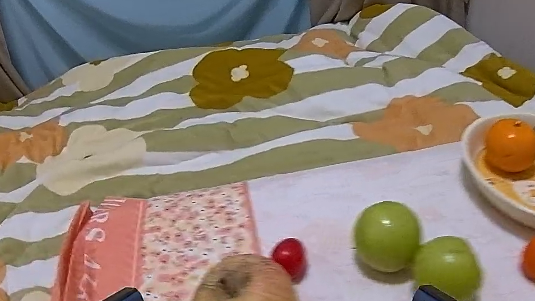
Carrying the red apple at 289,253 to the green apple at 388,230 means a horizontal move to the right in the frame.
The vertical direction in the picture that takes the green apple at 388,230 to the white plate at 473,139 is up.
The side of the image the white plate at 473,139 must move toward to reach the green apple at 388,230 is the left.
the on-screen vertical direction for getting the red apple at 289,253 to the white plate at 473,139 is up
